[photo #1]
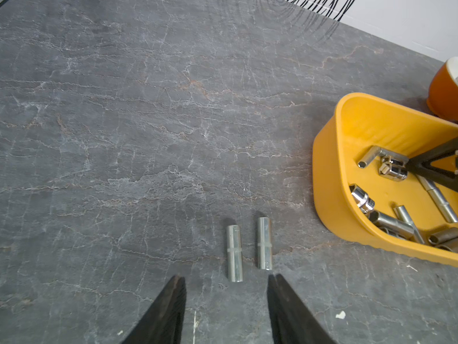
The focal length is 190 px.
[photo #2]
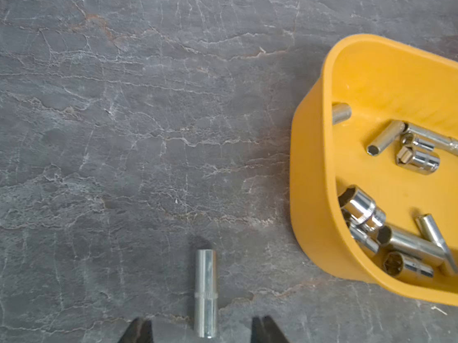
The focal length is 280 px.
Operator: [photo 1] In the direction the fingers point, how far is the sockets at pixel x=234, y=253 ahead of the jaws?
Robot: Depth-wise, along the approach, the sockets at pixel x=234, y=253 lie in front of the fingers by 7.0 cm.
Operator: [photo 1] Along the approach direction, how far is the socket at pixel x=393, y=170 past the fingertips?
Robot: The along-axis distance from the fingertips to the socket at pixel x=393, y=170 works out to 17.3 cm.
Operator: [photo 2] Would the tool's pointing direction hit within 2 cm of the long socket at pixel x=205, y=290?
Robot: no
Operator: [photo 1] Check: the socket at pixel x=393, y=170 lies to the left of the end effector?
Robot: no
